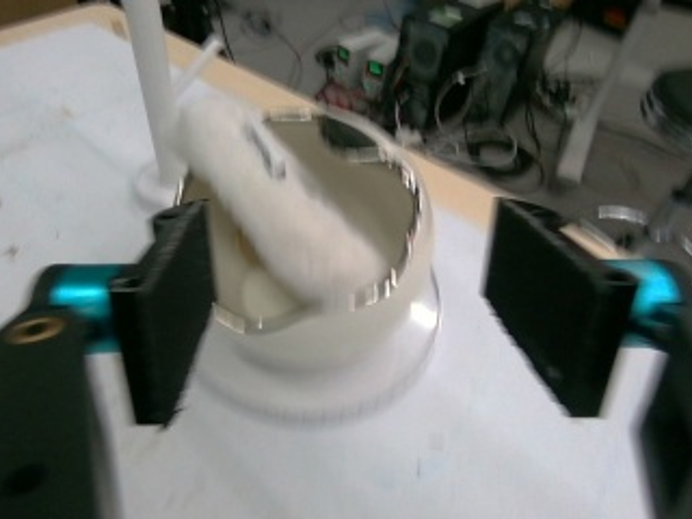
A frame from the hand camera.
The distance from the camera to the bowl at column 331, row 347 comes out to 21 cm.
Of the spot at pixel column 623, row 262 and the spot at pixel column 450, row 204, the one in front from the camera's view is the spot at pixel column 623, row 262.
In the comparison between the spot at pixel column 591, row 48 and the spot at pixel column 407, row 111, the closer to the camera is the spot at pixel column 407, row 111.
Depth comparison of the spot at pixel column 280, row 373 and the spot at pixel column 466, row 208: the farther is the spot at pixel column 466, row 208.
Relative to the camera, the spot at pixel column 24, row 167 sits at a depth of 36 cm.
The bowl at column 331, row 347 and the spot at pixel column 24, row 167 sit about 31 cm from each other.
